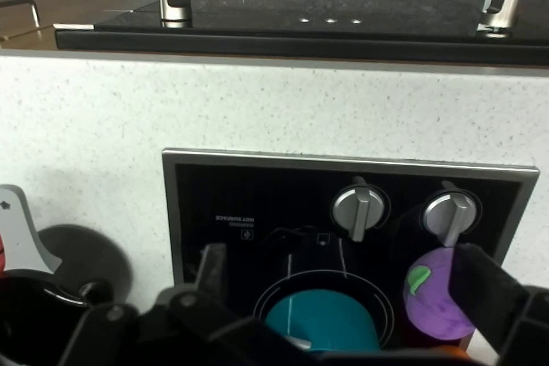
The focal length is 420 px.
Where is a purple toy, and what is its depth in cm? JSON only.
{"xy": [437, 316], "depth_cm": 33.2}
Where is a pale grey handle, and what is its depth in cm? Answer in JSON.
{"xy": [29, 256], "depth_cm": 32.1}
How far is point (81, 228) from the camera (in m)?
0.39
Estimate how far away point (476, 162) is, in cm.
33.3
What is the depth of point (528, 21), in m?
0.51
